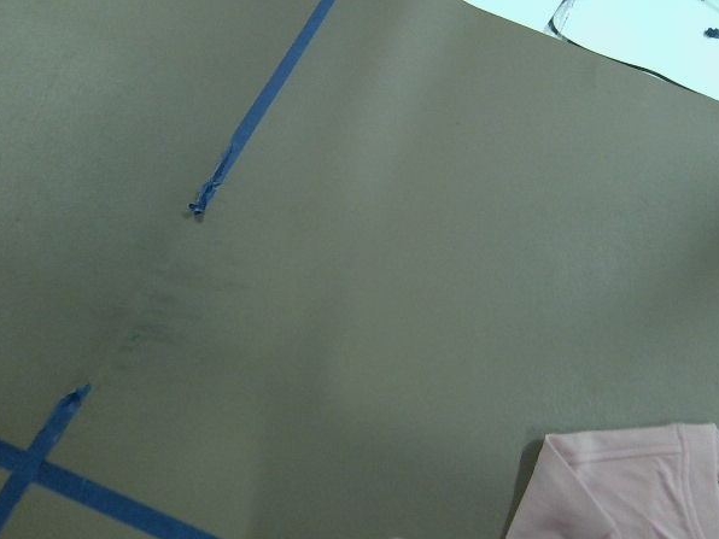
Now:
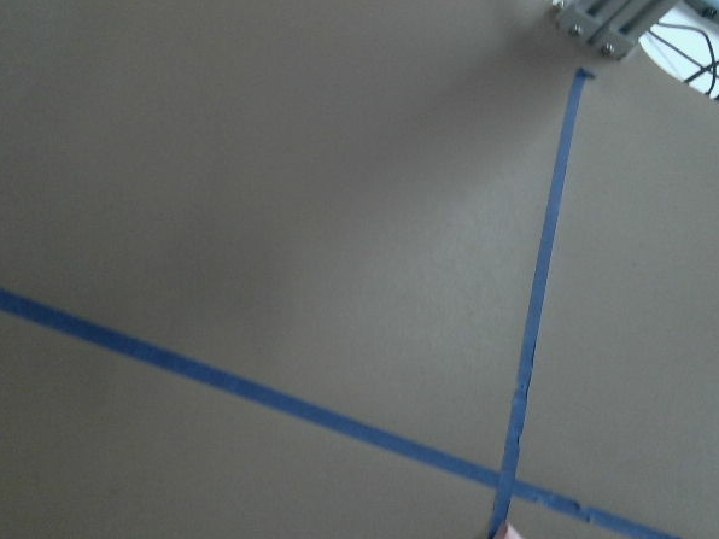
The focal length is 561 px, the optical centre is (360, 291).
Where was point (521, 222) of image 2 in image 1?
out of view
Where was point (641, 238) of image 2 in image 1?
out of view
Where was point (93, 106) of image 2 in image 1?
[335, 323]
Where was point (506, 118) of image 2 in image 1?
out of view
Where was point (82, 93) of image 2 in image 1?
[323, 309]
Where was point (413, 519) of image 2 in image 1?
out of view
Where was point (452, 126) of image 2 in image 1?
[714, 306]
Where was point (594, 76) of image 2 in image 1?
out of view
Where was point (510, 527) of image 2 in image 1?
out of view
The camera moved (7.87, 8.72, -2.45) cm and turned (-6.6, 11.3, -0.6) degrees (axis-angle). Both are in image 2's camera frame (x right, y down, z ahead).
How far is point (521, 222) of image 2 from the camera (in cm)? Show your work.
Match in image 1: out of view, so can't triangulate
Estimated depth ≈ 39.1 cm
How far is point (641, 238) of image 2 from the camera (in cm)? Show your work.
Match in image 1: out of view, so can't triangulate
Estimated depth ≈ 42.4 cm
